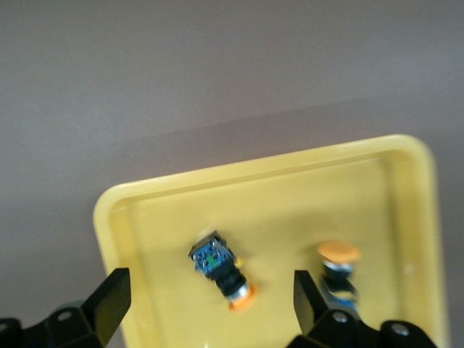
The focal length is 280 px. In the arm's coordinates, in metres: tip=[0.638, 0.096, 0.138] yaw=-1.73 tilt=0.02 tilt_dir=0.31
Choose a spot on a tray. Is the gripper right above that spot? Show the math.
Tray: at (363, 192)
Where the gripper would land: (223, 217)
Error right in the image ≈ 0.151 m
Error up in the image ≈ 0.024 m
Image right, in the arm's axes = (cos(yaw), sin(yaw)) = (cos(-1.73), sin(-1.73)) = (-0.159, -0.987)
Image up, in the arm's axes = (-sin(yaw), cos(yaw)) = (0.987, -0.159)
Move = error right × image right + error up × image up = 0.151 × (-0.159, -0.987) + 0.024 × (0.987, -0.159) = (0.000, -0.153) m
Goal = tip + move = (0.638, 0.096) + (0.000, -0.153) = (0.638, -0.057) m
Length of the move = √(0.000² + (-0.153)²) = 0.153 m
Lined up (within 0.02 m)? 0.153 ≥ 0.02, so no
